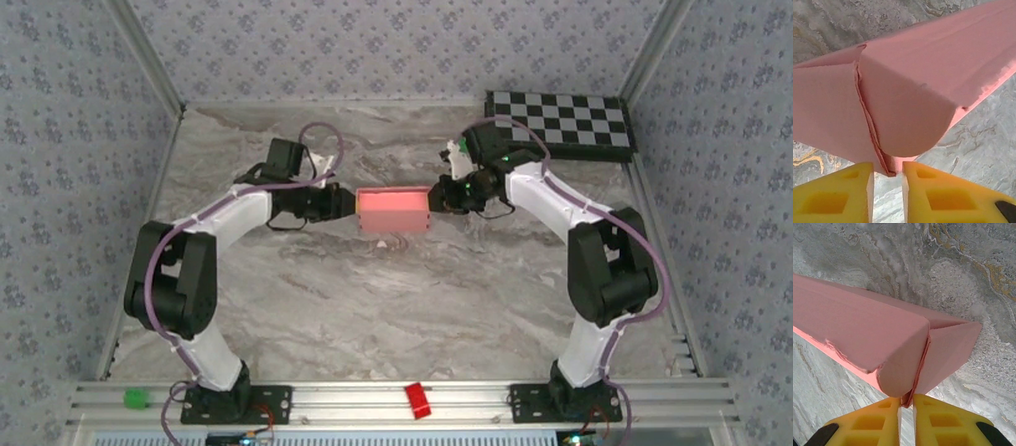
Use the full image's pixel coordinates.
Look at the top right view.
To be in line with the paper box at (933, 72), the fingertips should slide 1.4 cm right.
The paper box at (933, 72) lies ahead of the gripper tips, along the gripper axis, by 0.6 cm.
The gripper's vertical error to the paper box at (933, 72), expressed in its own frame, is 3.8 cm up.
